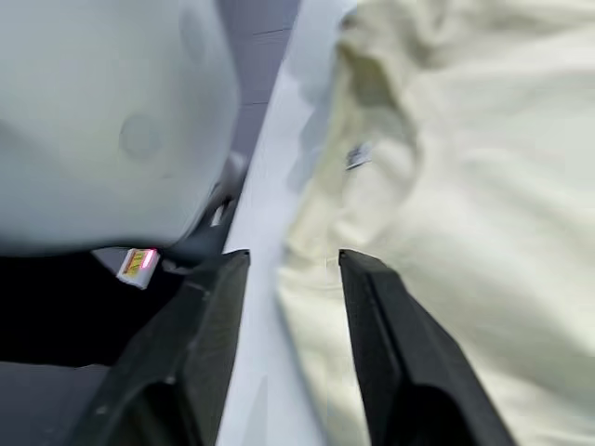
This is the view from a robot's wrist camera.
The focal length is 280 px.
### Compared with the spot at pixel [12, 241], is the spot at pixel [482, 57] farther from the camera? (yes/no)
Yes

### Looking at this photo, what's the depth of the spot at pixel [127, 45], in centimetres? Leave out the unit.
10.8

### Is the spot at pixel [58, 17] nearer the camera than the spot at pixel [299, 264], or is it the reverse?
spot at pixel [58, 17]

